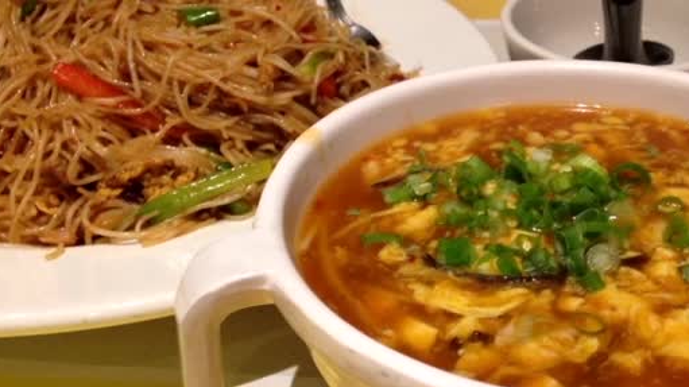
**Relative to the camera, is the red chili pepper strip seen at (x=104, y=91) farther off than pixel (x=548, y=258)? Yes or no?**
Yes.

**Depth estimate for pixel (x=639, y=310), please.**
14.0 inches.

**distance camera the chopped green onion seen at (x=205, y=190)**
19.5 inches.

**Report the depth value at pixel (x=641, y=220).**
Roughly 14.9 inches.

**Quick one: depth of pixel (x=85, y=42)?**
It's roughly 21.9 inches from the lens.

